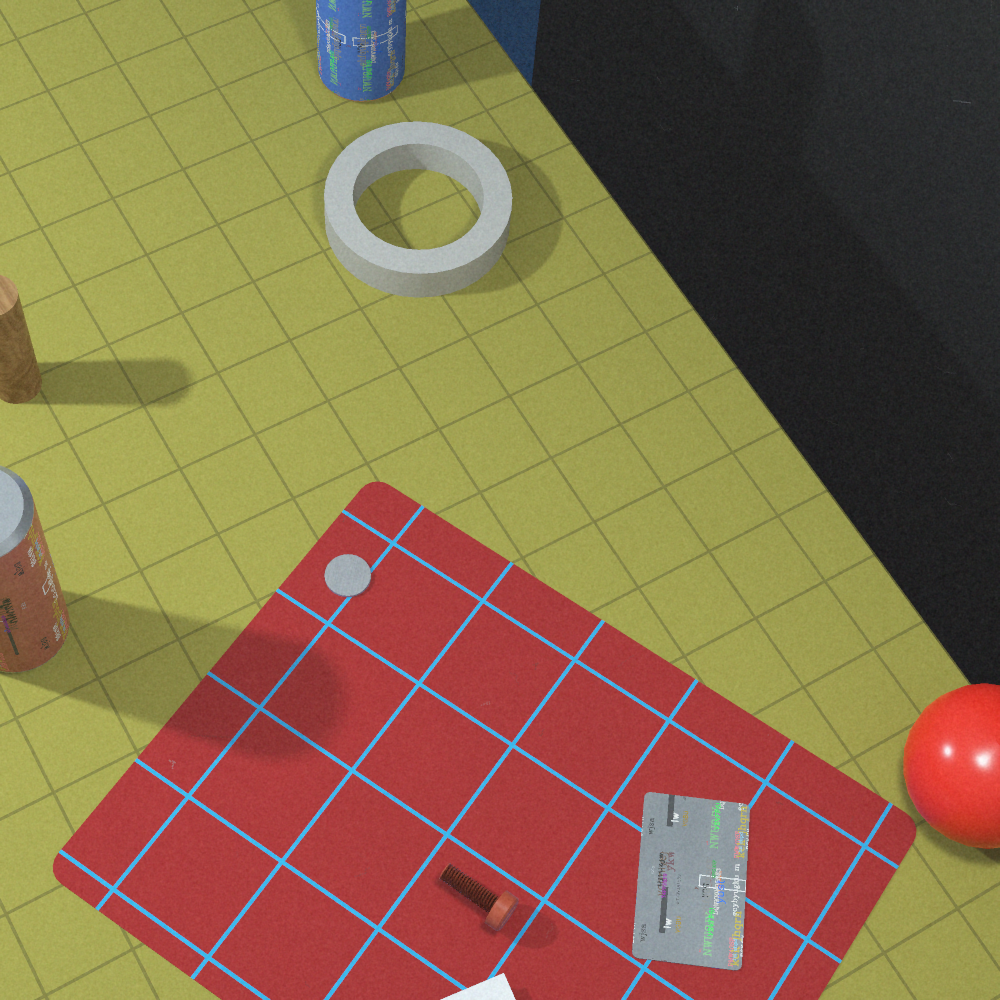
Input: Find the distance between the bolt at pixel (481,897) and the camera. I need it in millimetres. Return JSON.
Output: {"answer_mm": 972}
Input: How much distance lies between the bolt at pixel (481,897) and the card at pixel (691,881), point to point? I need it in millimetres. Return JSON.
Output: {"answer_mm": 107}
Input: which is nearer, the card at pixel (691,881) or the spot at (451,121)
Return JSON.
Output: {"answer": "card at pixel (691,881)"}
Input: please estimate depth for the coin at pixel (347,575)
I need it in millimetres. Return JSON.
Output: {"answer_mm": 1062}
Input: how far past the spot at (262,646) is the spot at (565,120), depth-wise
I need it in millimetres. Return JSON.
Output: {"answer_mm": 724}
